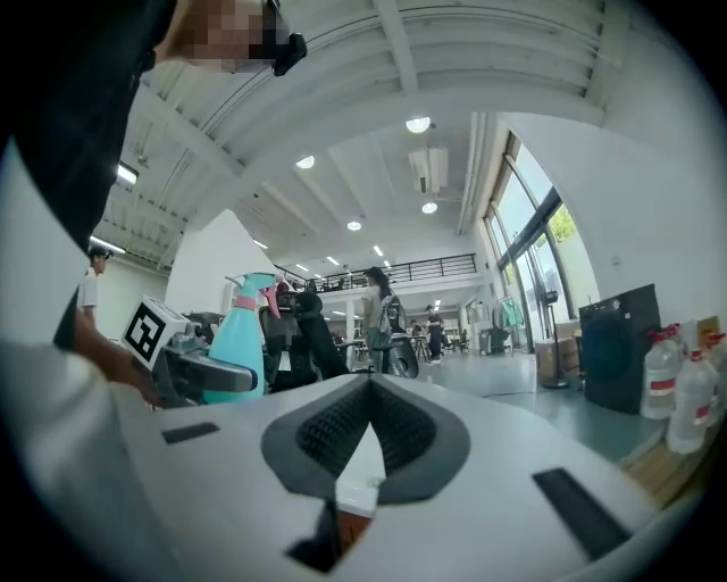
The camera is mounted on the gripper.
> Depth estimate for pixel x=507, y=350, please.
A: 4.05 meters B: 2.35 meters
A
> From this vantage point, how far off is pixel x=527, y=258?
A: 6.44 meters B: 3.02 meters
B
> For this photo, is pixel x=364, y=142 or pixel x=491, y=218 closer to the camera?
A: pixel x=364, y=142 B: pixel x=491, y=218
A
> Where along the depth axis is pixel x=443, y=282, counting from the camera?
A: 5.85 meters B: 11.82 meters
A
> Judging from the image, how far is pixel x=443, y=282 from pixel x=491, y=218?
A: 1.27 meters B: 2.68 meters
B
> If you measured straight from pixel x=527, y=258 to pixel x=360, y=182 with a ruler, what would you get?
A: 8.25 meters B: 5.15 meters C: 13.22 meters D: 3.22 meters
B
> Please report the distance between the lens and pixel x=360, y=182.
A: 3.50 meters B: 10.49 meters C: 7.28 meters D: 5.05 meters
D
